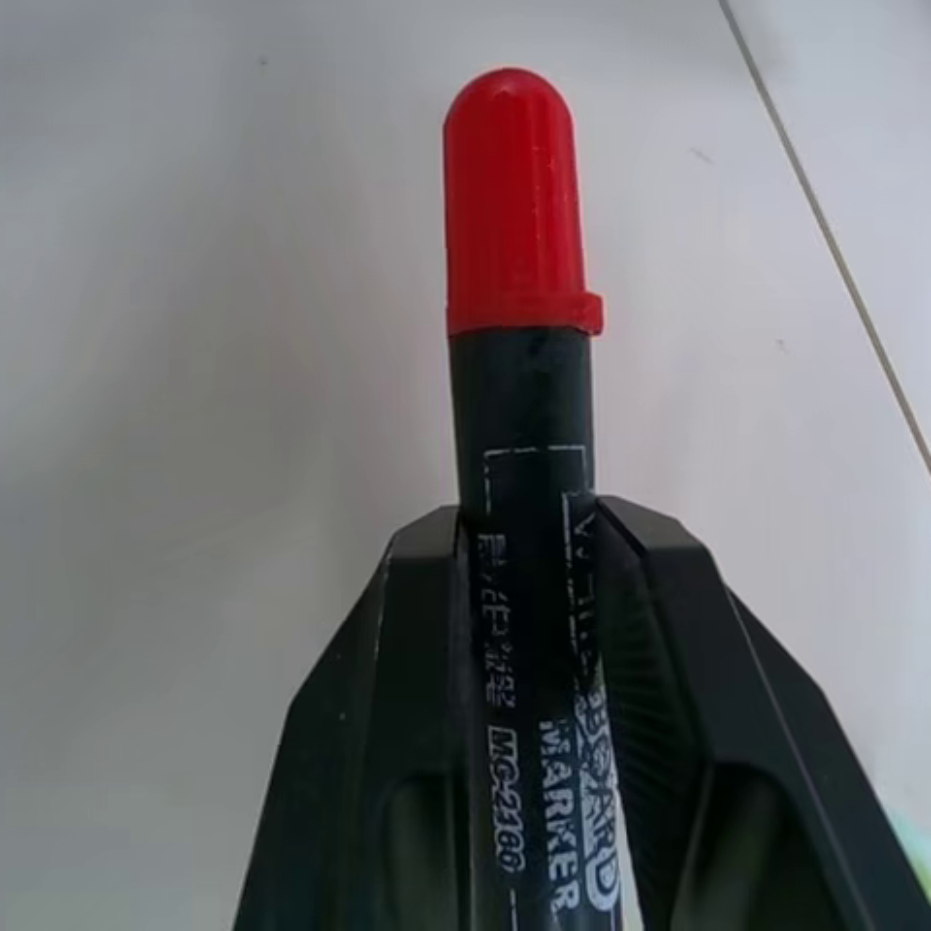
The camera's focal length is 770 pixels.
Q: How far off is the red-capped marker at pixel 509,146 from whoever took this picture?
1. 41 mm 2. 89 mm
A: 2.
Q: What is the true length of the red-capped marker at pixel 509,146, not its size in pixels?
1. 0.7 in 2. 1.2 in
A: 2.
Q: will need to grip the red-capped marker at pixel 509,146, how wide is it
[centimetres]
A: 1.6 cm
